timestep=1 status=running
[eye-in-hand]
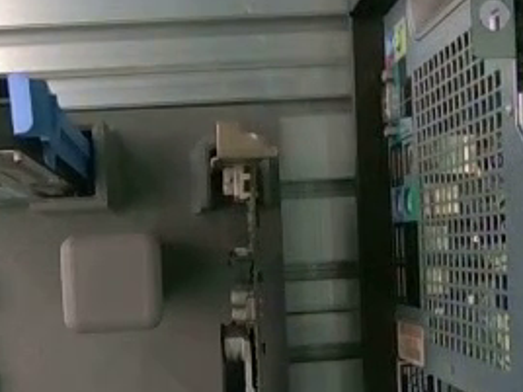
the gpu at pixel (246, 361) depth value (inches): 11.3
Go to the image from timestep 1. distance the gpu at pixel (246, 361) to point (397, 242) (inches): 4.0
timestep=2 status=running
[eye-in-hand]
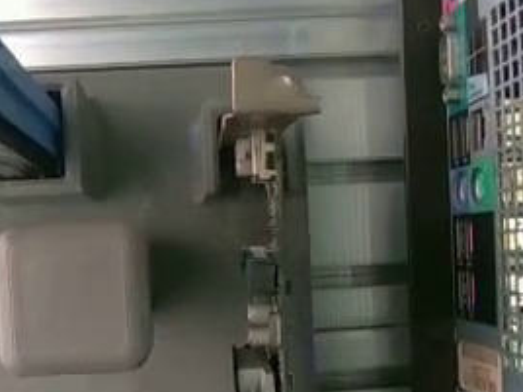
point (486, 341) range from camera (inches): 9.9
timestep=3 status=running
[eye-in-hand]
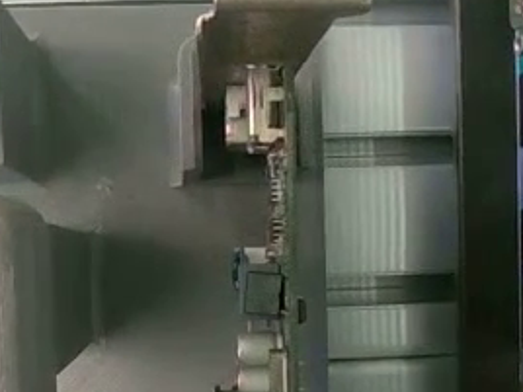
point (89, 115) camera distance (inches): 8.4
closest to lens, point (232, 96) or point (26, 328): point (26, 328)
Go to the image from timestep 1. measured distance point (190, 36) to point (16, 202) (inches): 4.5
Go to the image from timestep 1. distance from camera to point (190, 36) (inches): 14.8
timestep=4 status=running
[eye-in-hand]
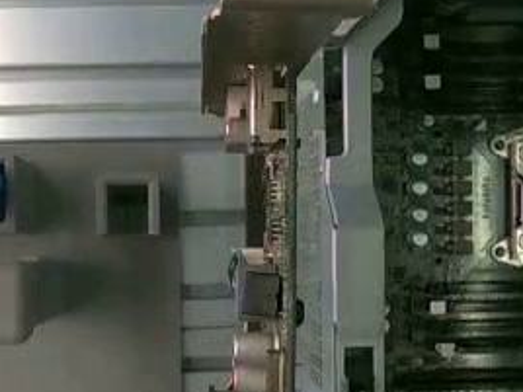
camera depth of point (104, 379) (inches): 15.8
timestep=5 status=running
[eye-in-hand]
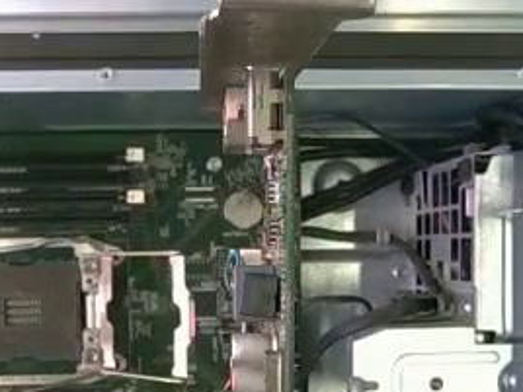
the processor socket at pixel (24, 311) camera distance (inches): 15.0
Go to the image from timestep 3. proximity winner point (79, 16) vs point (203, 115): point (203, 115)
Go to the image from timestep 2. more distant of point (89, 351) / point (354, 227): point (354, 227)
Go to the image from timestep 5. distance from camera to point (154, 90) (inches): 9.9
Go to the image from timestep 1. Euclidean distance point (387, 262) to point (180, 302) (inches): 3.9
